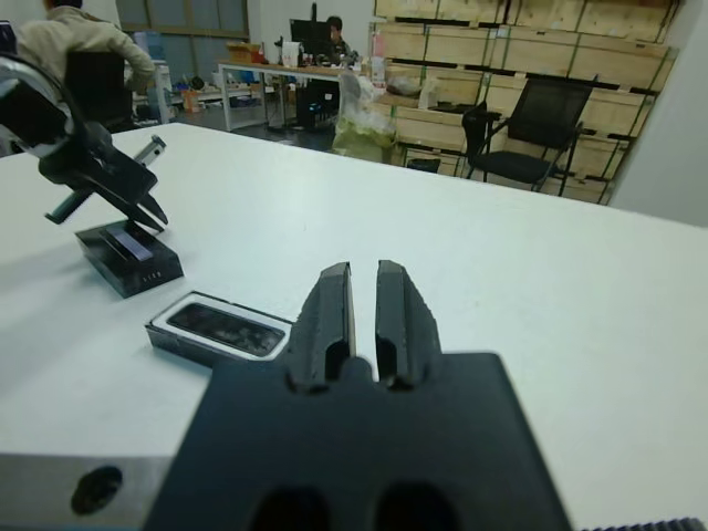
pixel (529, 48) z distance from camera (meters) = 2.2
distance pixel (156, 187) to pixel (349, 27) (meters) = 4.2
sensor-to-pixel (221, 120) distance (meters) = 3.7
